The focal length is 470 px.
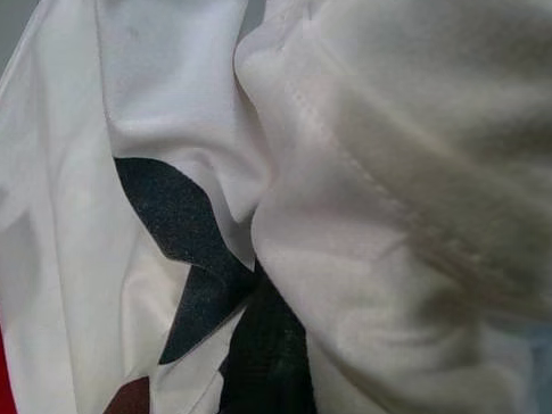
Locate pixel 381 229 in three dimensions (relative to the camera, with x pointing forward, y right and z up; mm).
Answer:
(61, 14, -3)

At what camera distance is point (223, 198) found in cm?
8.7

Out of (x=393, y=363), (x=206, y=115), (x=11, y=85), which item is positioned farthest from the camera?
(x=11, y=85)

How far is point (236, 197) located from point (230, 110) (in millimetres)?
16

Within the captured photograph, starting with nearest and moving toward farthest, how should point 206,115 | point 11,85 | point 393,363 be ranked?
1. point 393,363
2. point 206,115
3. point 11,85

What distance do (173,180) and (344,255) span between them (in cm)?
4.1

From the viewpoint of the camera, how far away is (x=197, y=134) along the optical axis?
8.7 cm

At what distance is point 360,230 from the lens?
0.200ft

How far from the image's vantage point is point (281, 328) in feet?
0.208

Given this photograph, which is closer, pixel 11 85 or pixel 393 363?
pixel 393 363

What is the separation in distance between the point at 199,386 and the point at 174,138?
0.146 feet

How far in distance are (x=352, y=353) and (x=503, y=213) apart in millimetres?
33

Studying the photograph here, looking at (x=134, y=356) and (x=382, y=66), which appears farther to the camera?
(x=134, y=356)

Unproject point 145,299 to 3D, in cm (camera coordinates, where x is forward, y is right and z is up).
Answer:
(11.2, -3.2, -2.2)

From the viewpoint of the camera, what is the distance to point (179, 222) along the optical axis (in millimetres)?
88

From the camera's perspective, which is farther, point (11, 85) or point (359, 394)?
point (11, 85)

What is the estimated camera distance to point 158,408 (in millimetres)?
76

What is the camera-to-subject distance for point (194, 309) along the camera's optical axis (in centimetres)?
8.8

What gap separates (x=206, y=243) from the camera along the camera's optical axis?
87 mm

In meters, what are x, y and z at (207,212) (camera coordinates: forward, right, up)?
(0.086, -0.013, -0.001)

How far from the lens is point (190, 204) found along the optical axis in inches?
3.43

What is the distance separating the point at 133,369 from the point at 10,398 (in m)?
0.113
